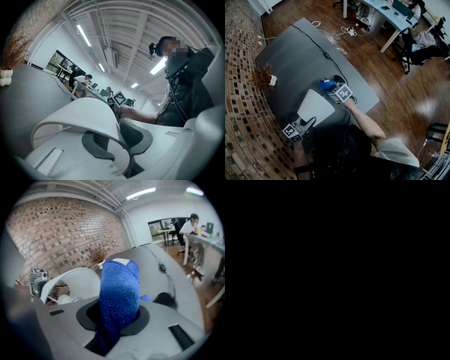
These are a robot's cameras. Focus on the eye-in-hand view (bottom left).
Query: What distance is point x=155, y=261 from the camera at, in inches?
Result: 12.7 in.
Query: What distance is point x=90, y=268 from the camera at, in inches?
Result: 30.9 in.
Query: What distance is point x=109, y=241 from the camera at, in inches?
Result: 49.7 in.
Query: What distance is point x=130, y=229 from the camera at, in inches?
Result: 106.0 in.
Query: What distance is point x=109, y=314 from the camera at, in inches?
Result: 2.2 in.
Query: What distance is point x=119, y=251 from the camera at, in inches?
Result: 64.5 in.
